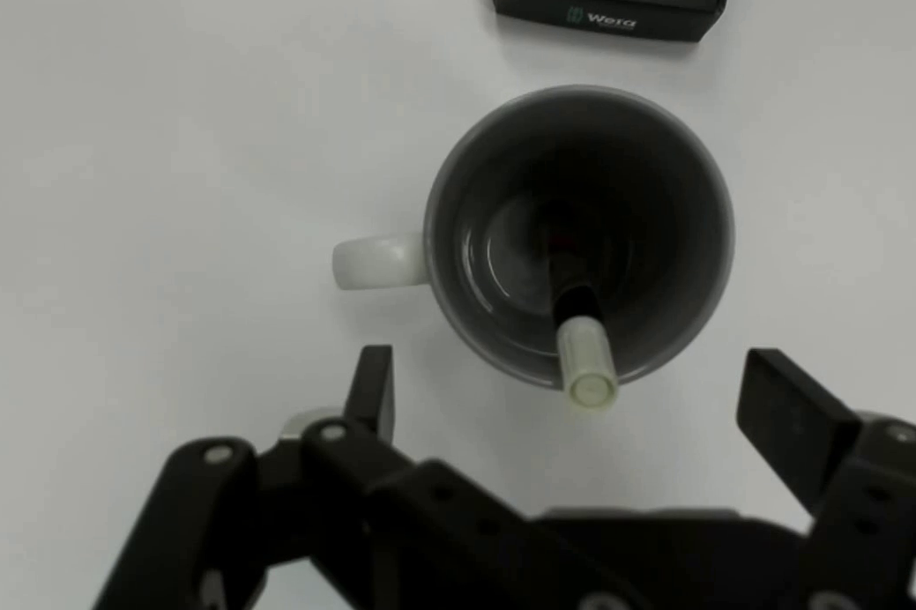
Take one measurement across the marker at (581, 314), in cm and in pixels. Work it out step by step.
Real size ≈ 1.4 cm
Edges: (552, 319), (601, 311)
Size in the image = √((601 − 552)² + (319 − 311)²) = 50 px
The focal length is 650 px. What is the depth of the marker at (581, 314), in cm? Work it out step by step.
Depth = focal length × real size ÷ size in the image = 650 × 1.4 ÷ 50 = 18.2 cm
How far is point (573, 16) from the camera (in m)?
0.286
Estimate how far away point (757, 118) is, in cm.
29.5
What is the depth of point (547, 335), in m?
0.208
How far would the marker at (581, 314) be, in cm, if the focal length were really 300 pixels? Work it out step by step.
Depth = focal length × real size ÷ size in the image = 300 × 1.4 ÷ 50 = 8.4 cm
